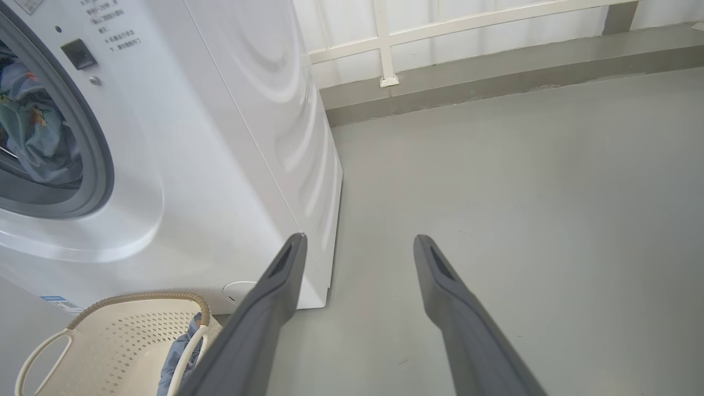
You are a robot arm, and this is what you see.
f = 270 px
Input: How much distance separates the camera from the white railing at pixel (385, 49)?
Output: 38.3in
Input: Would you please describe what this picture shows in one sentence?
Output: A two-fingered gripper is held above a grey floor, with a white front-loading washing machine and a cream laundry basket on the left and a white railing along a grey ledge at the back.
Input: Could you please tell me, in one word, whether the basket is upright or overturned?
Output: Upright
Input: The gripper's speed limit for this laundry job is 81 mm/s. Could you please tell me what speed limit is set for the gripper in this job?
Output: It is 81 mm/s.
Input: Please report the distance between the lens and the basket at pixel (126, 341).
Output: 19.2in
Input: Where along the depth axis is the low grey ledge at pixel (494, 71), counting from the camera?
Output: 36.8in
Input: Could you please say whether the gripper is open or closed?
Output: The gripper is open.
